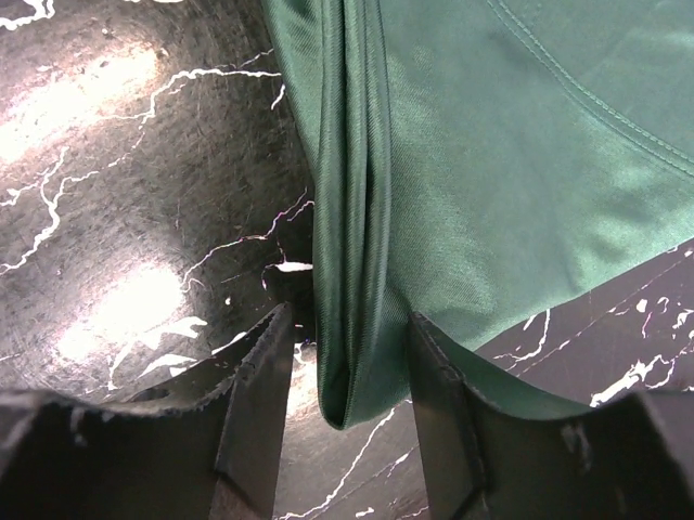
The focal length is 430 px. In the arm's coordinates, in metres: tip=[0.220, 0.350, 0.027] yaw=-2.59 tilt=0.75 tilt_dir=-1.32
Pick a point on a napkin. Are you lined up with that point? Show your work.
Napkin: at (488, 163)
Going straight down, the gripper lands at: (346, 319)
Gap right in the picture: about 0.059 m
Gap up in the picture: about 0.055 m
Picture right, in the arm's axes = (cos(yaw), sin(yaw)) = (cos(-2.59), sin(-2.59)) = (-0.852, -0.524)
Picture up, in the arm's axes = (-sin(yaw), cos(yaw)) = (0.524, -0.852)
Move = gap right * picture right + gap up * picture up = 0.059 * (-0.852, -0.524) + 0.055 * (0.524, -0.852) = (-0.021, -0.078) m
Goal = tip + move = (0.220, 0.350) + (-0.021, -0.078) = (0.199, 0.272) m
Distance to move = sqrt((-0.021)^2 + (-0.078)^2) = 0.081 m
Lined up (within 0.02 m)? 0.081 >= 0.02, so no
